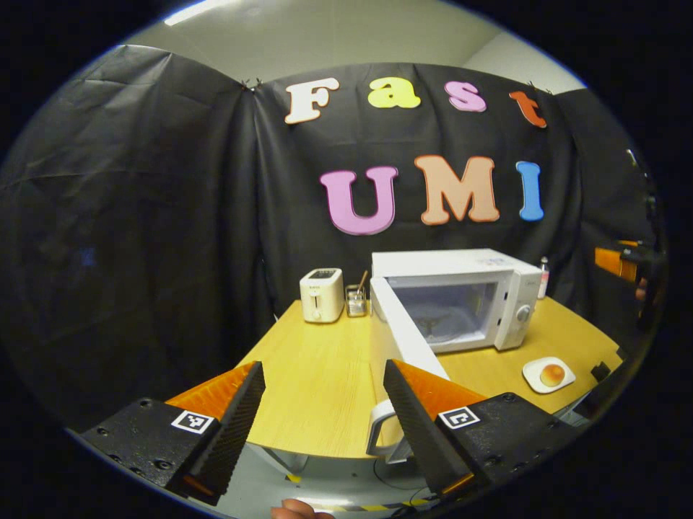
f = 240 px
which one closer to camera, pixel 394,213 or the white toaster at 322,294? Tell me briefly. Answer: Going with the white toaster at 322,294.
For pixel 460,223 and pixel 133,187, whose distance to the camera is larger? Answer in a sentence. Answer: Pixel 460,223 is more distant.
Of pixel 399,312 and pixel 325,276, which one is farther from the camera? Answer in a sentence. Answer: Pixel 325,276 is more distant.
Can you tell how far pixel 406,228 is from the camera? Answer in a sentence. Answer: The camera is 92.5 centimeters from pixel 406,228.
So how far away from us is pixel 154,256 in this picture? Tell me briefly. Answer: About 47.0 centimeters.
